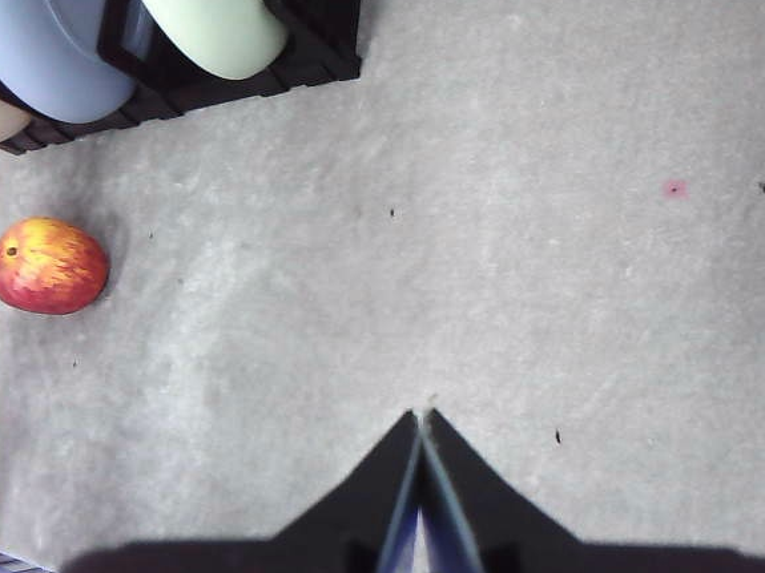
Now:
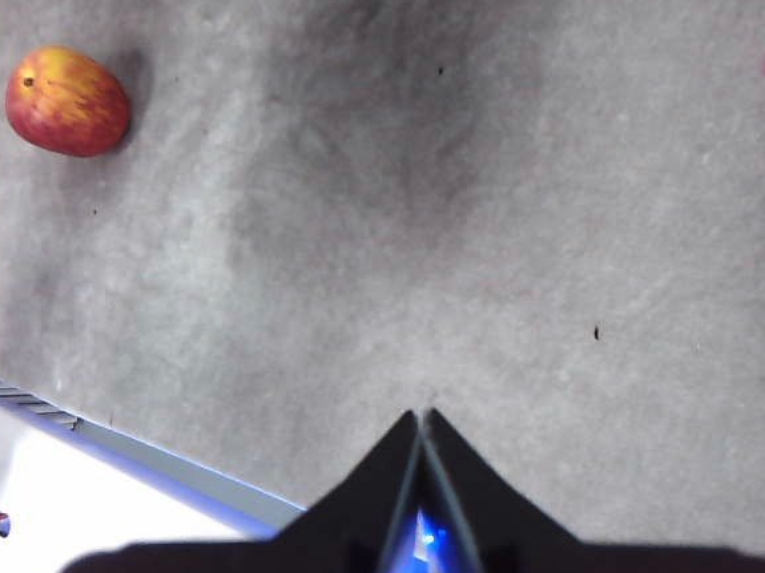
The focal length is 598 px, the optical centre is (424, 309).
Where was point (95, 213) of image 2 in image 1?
[74, 366]
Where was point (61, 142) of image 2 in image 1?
[42, 303]
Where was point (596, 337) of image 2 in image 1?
[558, 440]
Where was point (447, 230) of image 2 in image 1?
[412, 352]
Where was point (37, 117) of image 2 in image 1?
[20, 283]
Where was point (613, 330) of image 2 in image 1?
[573, 432]
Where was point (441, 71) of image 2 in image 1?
[392, 213]
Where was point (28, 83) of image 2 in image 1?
[11, 252]
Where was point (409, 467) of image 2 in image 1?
on the gripper
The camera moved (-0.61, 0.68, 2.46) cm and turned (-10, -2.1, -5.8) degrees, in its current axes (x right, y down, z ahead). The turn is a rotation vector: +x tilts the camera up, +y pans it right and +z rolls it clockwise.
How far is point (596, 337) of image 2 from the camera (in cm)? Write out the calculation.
Match in image 1: (558, 440)
Lens distortion: small
Without the rotation = (558, 440) rotated by (10, 2.1, 5.8) degrees = (569, 348)
Shift in x = 569 - 596 = -27 px
Pixels from centre = 569 - 424 = 145 px
Depth = (focal length * move right - pixels from centre * move ahead) / shift = (598 * (-0.61) - 145 * 2.46) / (-27) = (-364.78 - 356.7) / (-27) = -721.48 / (-27) = 26.7 cm
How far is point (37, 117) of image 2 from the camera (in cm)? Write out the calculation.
Match in image 1: (20, 283)
Lens distortion: small
Without the rotation = (20, 283) rotated by (10, 2.1, 5.8) degrees = (50, 138)
Shift in y = 138 - 117 = 21 px
Pixels from centre = 138 - 309 = -171 px
Depth = (focal length * move down - pixels from centre * move ahead) / shift = (598 * 0.68 - (-171) * 2.46) / 21 = (406.64 - (-420.66)) / 21 = 827.3 / 21 = 39.4 cm
